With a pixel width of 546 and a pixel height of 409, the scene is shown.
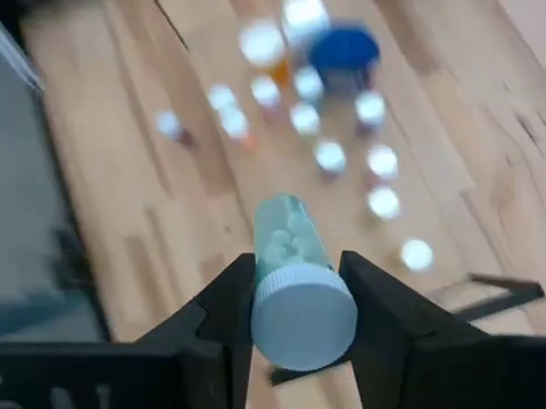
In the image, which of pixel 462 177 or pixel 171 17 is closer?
pixel 462 177

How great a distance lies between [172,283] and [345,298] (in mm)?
436

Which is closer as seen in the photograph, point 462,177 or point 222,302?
point 222,302

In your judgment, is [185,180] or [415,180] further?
[185,180]

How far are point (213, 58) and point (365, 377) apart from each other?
485 millimetres

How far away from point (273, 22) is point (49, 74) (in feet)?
1.234

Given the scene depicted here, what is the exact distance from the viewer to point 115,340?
19.07 inches

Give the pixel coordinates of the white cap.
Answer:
(303, 320)

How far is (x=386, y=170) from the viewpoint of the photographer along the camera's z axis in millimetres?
391

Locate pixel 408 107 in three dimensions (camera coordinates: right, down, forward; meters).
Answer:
(0.172, -0.123, 0.475)

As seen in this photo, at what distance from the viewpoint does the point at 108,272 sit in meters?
0.504

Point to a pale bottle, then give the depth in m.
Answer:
[288, 256], 0.095 m

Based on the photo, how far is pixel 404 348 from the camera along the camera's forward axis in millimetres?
65

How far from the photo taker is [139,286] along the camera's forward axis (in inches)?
19.39

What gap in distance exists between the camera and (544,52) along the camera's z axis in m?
0.459

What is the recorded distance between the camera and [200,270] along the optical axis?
1.583 ft

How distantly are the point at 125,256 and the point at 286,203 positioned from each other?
42.9 centimetres

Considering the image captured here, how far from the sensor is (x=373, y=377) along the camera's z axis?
78 mm

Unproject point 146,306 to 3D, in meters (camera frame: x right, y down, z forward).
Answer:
(-0.171, 0.137, 0.486)
